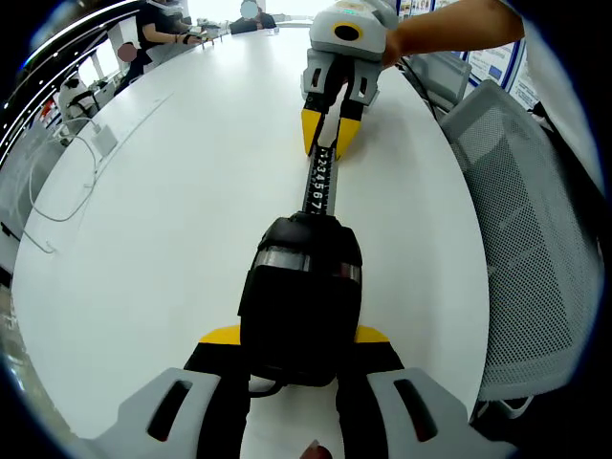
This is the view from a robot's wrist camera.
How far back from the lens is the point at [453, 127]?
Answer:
That's 25 centimeters.
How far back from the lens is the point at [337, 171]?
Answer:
That's 20 centimeters.
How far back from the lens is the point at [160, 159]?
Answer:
That's 22 centimeters.
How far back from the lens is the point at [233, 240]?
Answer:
That's 17 centimeters.
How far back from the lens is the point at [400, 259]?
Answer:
That's 16 centimeters.
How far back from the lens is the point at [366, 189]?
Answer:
That's 19 centimeters.
